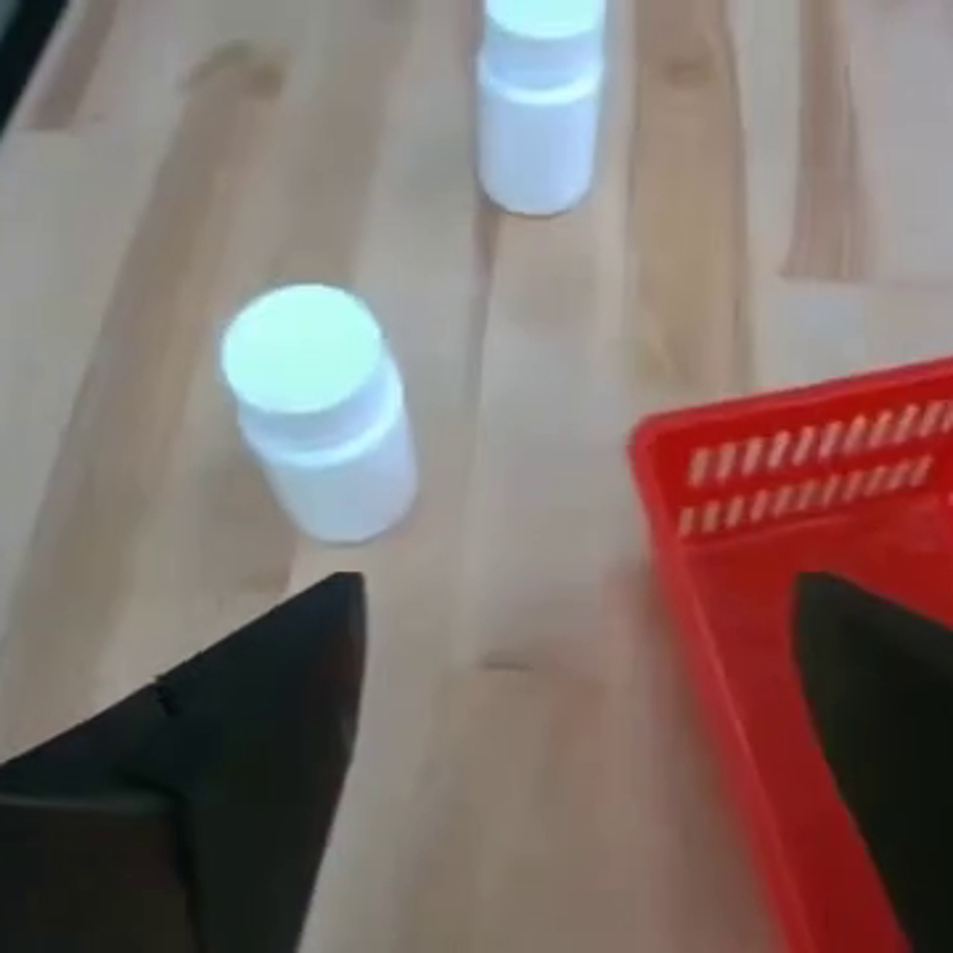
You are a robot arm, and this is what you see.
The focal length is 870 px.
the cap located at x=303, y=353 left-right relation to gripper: left
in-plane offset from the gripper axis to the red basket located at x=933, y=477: right: 108 millimetres and down: 32 millimetres
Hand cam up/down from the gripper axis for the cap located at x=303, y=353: up
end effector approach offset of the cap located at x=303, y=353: 92 millimetres
